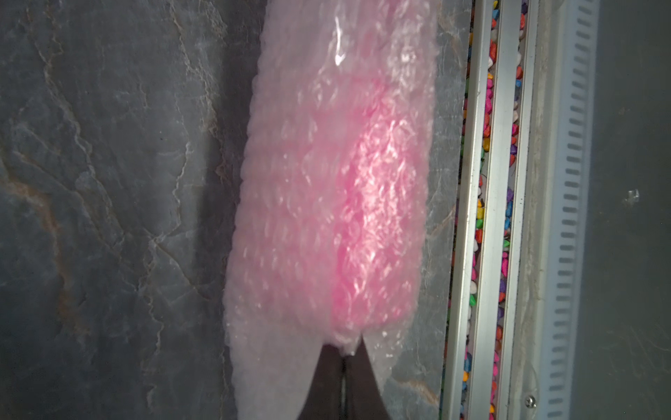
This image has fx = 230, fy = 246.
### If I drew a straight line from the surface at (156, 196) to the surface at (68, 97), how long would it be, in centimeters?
Close to 7 centimeters.

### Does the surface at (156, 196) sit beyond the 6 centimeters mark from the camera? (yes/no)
yes

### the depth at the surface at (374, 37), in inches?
It's roughly 3 inches from the lens.

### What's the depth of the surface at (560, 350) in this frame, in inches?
It's about 8 inches away.

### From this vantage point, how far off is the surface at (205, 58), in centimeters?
I'd say 14 centimeters.

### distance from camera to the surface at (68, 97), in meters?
It's roughly 0.13 meters from the lens.

